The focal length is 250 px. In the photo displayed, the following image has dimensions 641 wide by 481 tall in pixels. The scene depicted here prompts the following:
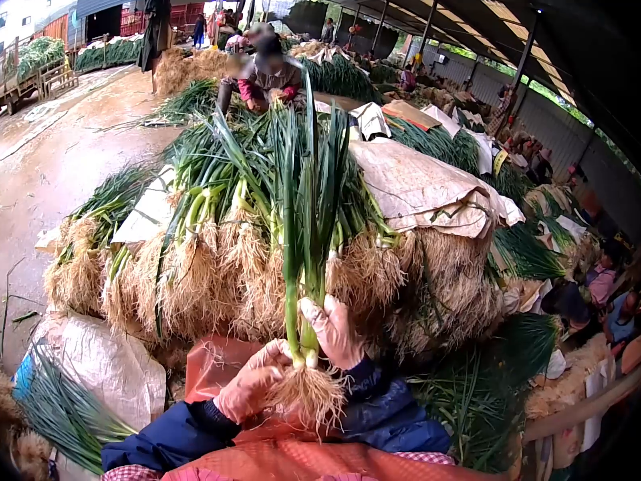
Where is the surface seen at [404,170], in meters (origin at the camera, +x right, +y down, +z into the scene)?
(0.227, -0.184, 0.616)

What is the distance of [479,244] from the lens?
1.766ft

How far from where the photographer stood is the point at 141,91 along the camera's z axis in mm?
2048

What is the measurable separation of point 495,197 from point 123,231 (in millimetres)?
1193

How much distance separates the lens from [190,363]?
418 mm

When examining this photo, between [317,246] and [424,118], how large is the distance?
1768 mm

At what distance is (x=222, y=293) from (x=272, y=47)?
1708 millimetres

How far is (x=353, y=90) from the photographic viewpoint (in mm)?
3308

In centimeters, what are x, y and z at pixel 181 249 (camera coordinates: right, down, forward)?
(-26.1, 2.0, 41.2)

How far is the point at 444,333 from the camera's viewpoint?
0.566m

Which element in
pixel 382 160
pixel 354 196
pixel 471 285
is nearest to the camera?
pixel 354 196

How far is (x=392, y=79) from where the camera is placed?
565.3 cm

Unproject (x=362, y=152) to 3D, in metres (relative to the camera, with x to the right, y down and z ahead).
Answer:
(0.137, -0.278, 0.737)

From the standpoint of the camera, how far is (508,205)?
665 millimetres

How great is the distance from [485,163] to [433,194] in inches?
71.00

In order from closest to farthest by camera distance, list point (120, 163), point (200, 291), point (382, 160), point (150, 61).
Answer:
point (200, 291) → point (382, 160) → point (120, 163) → point (150, 61)

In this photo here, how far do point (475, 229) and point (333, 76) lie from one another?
3607 mm

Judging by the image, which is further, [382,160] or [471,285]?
[382,160]

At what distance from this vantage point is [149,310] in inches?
17.49

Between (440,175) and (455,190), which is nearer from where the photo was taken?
(455,190)

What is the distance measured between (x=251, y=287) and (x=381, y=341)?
0.382 meters

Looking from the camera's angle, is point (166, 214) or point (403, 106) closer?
point (166, 214)

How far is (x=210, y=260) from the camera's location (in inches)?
16.77
